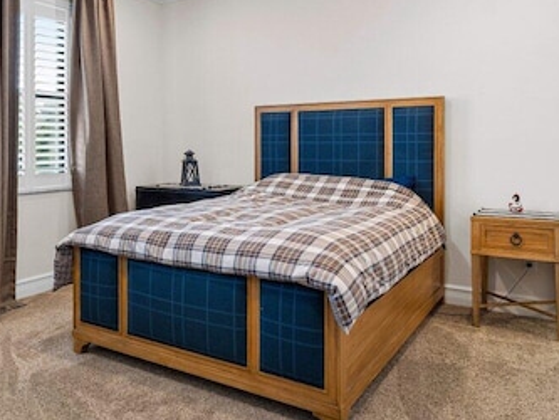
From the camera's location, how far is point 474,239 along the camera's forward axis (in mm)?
3505

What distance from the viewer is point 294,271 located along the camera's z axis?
7.28ft

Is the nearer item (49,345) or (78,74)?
(49,345)

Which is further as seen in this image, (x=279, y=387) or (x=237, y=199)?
(x=237, y=199)

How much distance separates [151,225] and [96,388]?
0.79m

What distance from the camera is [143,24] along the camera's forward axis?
4.83m

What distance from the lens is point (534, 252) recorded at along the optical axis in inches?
133

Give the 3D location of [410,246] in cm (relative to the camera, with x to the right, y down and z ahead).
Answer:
(68, 18, 309)

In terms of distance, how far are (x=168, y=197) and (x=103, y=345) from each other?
73.4 inches

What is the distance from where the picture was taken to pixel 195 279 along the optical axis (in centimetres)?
251

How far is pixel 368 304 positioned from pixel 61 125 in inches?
111

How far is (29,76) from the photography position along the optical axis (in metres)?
3.73

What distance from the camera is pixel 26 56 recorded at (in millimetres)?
3699

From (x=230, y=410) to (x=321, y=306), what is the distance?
2.02 ft

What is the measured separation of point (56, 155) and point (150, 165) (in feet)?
3.63

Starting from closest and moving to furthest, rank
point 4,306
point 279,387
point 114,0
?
1. point 279,387
2. point 4,306
3. point 114,0

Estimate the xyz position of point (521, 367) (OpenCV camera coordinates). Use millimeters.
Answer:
(1169, 762, 2976)

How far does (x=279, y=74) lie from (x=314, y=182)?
108 cm

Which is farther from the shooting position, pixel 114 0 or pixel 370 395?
pixel 114 0

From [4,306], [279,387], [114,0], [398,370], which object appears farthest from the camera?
[114,0]

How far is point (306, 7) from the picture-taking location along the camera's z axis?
4349 millimetres

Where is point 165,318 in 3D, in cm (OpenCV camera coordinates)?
(-55, 51, 261)

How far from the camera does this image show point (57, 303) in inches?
148
